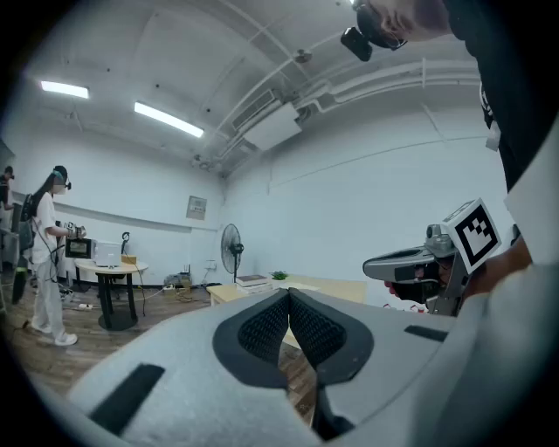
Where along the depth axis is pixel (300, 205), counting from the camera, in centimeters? 177.8 cm
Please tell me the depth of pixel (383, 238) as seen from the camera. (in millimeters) 1107 mm
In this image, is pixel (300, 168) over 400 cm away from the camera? No
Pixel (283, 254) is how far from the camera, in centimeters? 184.2 cm
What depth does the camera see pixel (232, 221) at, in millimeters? 2811 mm
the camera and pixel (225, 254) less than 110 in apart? Yes
